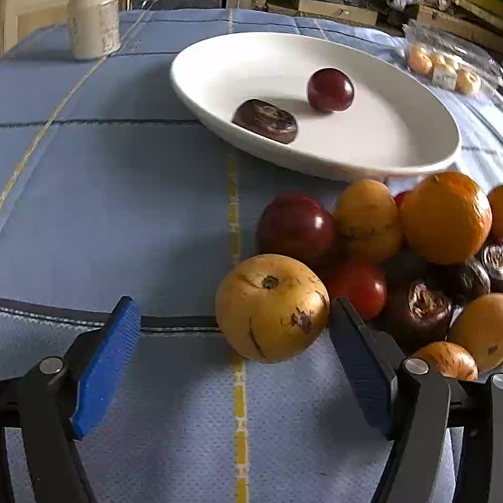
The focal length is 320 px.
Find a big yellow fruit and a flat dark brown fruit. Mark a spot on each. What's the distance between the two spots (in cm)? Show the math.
Big yellow fruit: at (272, 307), depth ≈ 11.1 cm
Flat dark brown fruit: at (265, 121), depth ≈ 20.0 cm
Gap across the image ≈ 9.3 cm
Depth gap = 20.0 − 11.1 = 8.9 cm
Distance = √(gap across the image² + depth gap²) = √(9.3² + 8.9²) = 12.9 cm
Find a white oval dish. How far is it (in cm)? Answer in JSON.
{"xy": [391, 122], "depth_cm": 27.3}
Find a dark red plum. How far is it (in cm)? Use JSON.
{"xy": [330, 89], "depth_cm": 25.1}
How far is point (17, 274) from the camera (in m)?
0.145
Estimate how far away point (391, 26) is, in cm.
113.5
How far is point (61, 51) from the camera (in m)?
0.355
